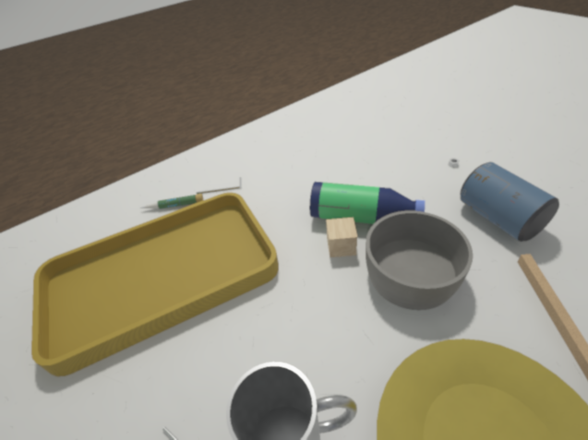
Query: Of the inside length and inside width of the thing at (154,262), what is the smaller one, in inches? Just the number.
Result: 6.7
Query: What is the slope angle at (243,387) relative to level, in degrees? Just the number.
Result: 89
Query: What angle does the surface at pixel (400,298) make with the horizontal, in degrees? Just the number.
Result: 82
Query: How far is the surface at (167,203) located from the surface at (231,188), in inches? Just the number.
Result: 4.5
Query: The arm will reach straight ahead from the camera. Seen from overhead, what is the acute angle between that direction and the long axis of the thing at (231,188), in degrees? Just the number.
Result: 89
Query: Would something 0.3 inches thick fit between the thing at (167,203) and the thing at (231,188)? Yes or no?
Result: Yes
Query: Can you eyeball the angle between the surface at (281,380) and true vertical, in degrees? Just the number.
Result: 0
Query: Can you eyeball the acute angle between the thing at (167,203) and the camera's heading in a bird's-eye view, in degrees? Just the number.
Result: 86
